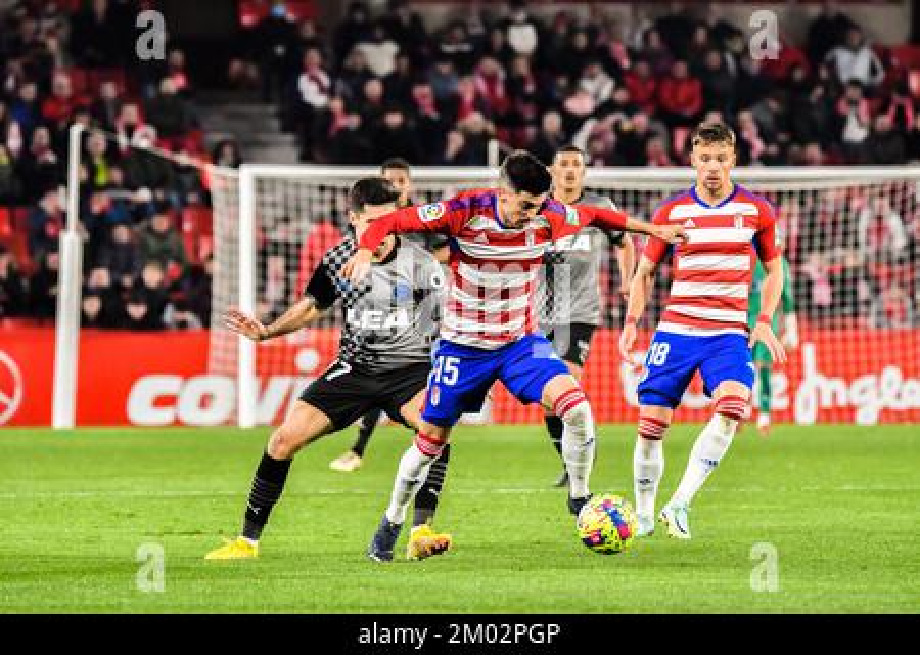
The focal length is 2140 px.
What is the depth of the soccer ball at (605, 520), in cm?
1037.5
